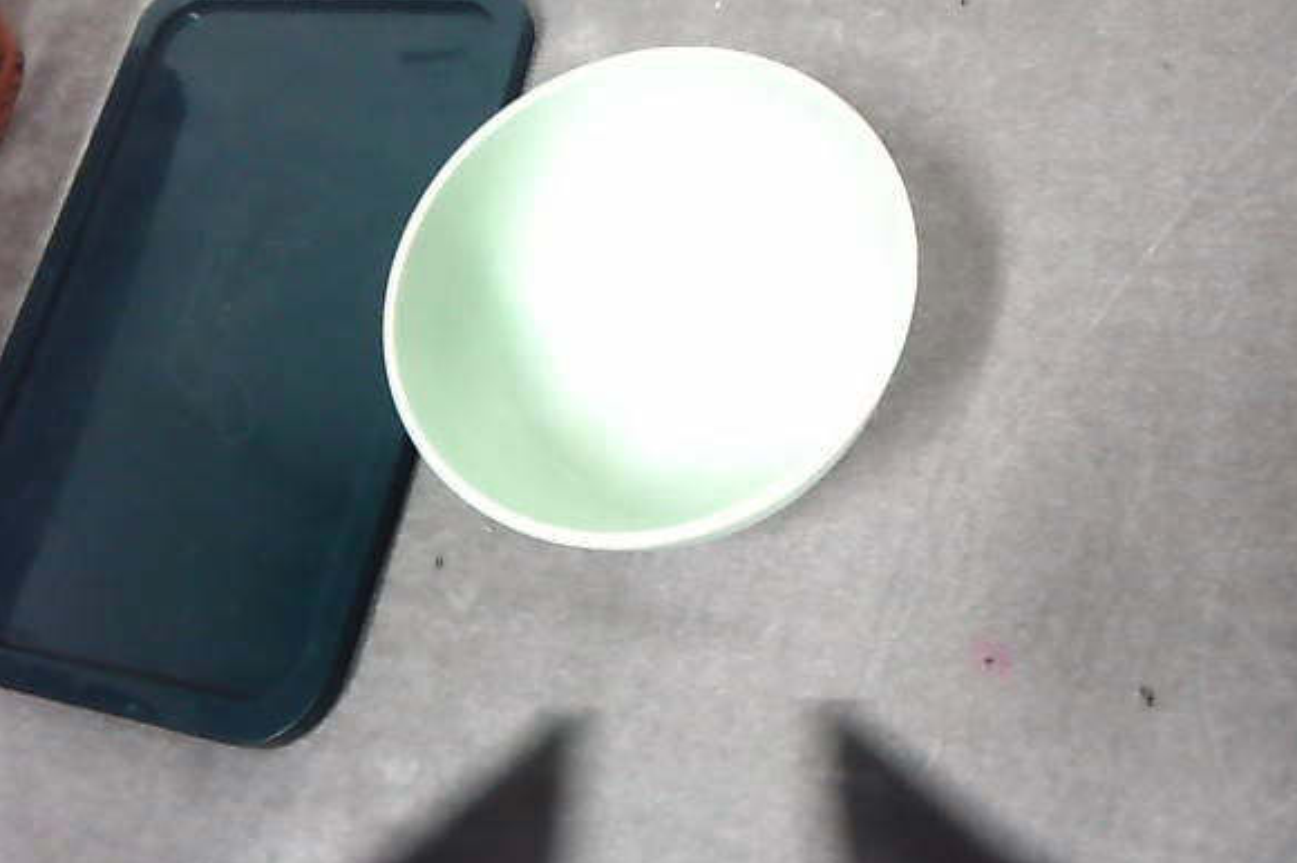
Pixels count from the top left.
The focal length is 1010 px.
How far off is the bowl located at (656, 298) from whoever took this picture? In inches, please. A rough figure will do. Approx. 12 inches
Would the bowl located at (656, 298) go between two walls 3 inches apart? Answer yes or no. No
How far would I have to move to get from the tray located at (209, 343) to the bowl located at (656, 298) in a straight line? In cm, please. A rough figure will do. Approx. 15 centimetres
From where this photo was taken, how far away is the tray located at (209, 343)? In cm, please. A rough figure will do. Approx. 34 centimetres
